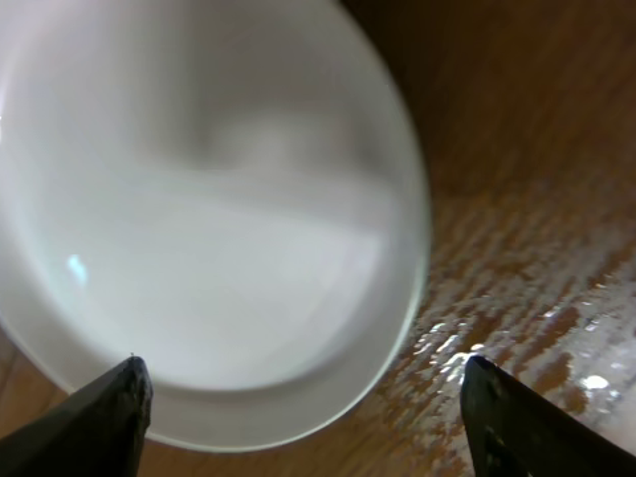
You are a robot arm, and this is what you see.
The plate located at x=178, y=217 is how far from the camera?
0.17 m
depth check: the point at x=502, y=172 beyond the point at x=505, y=451? True or false?
true
distance the point at x=89, y=114 and the plate located at x=178, y=217
0.05 m
Say the depth of the point at x=600, y=380.
0.14 m
the depth at the point at x=521, y=357?
0.15 m
nearer the camera? the point at x=89, y=114 or the point at x=473, y=451
the point at x=473, y=451
